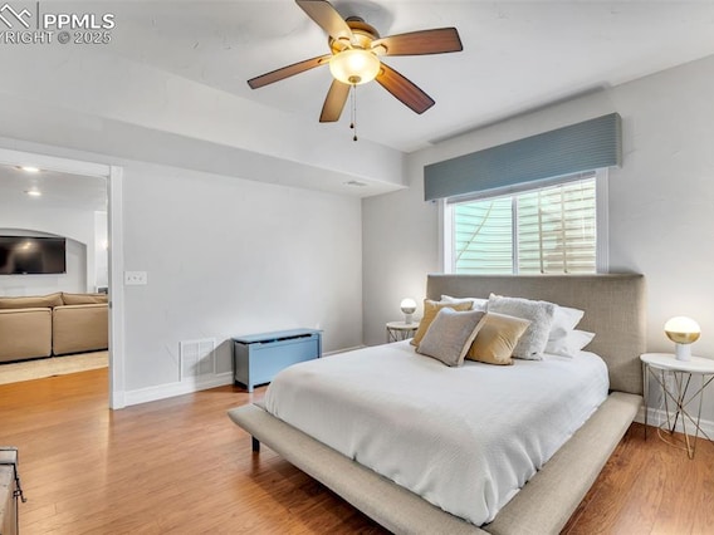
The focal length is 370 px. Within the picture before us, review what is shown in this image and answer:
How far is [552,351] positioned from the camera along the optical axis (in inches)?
108

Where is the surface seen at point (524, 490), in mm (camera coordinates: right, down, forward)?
(701, 931, 1539)

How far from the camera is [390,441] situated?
167 centimetres

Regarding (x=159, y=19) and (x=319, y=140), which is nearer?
(x=159, y=19)

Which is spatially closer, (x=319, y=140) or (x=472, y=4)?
(x=472, y=4)

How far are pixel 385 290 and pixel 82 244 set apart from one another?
6.84 metres

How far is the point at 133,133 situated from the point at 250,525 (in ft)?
8.83

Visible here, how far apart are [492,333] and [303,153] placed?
2319mm

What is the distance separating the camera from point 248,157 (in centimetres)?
333

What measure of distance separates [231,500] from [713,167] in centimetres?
368

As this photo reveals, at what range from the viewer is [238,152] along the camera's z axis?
10.5 ft

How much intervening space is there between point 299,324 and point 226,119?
2490 mm

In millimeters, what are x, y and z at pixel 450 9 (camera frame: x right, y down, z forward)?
(527, -1450, 2075)

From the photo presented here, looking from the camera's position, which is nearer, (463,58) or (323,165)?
(463,58)

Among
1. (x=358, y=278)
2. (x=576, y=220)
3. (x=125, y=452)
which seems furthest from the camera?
(x=358, y=278)

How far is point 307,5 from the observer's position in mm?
1626

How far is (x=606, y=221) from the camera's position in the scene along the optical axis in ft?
9.83

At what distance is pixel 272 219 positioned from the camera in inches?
170

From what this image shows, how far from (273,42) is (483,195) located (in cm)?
253

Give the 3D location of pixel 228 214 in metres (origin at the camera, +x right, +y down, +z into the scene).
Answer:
(-1.37, -0.57, 3.97)

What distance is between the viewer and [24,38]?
87.3 inches

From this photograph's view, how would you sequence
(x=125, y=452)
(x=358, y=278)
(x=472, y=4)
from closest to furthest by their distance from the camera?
(x=472, y=4) < (x=125, y=452) < (x=358, y=278)

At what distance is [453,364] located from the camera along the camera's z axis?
242 cm
